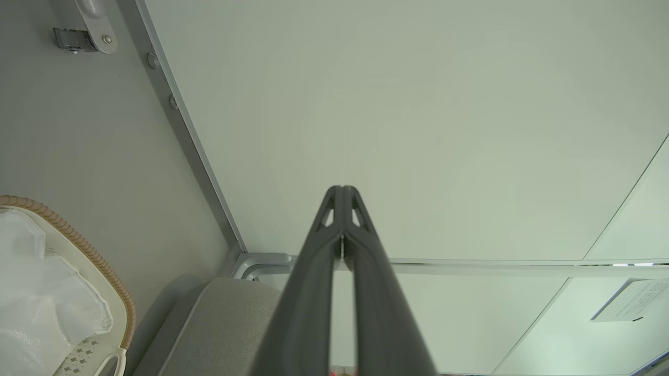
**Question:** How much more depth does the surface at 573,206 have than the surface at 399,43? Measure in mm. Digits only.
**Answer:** 154

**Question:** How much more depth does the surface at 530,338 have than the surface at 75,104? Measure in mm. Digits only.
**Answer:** 546

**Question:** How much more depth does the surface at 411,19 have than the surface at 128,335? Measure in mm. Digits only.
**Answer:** 80

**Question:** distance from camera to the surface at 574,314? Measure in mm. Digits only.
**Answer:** 853

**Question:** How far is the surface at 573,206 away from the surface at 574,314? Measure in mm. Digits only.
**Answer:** 520

